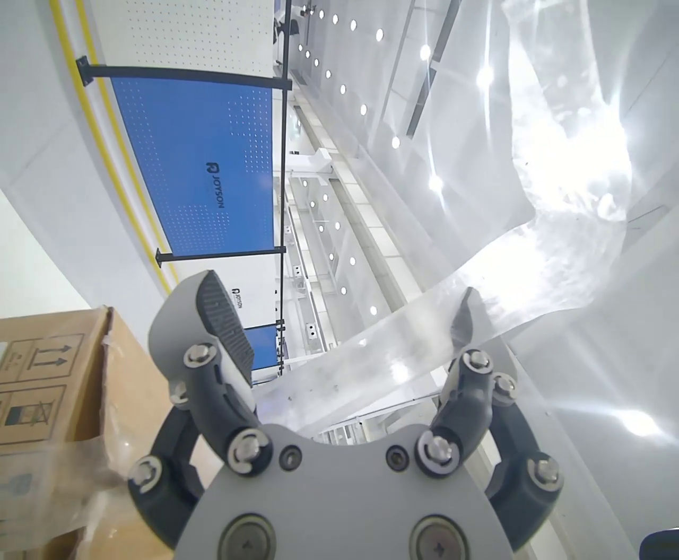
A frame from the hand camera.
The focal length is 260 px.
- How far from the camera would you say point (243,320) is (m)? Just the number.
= 3.28
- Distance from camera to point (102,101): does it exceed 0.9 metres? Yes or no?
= yes
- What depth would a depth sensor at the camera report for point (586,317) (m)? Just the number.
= 3.39
